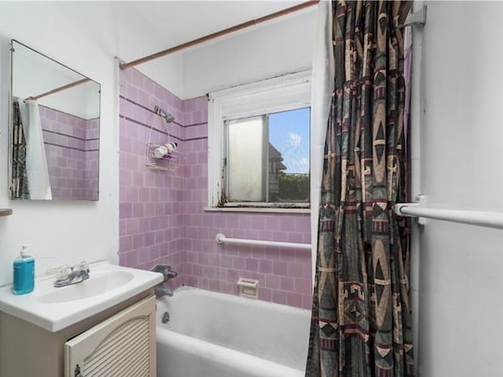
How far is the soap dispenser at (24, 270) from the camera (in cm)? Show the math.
Edges: (24, 245), (23, 294)
Actual span ≈ 20.4 cm
Span in pixels = √((24 − 23)² + (294 − 245)²) = 49 px
Focal length ≈ 240 px
Depth = focal length × actual span ÷ span in pixels = 240 × 20.4 ÷ 49 = 99.9 cm
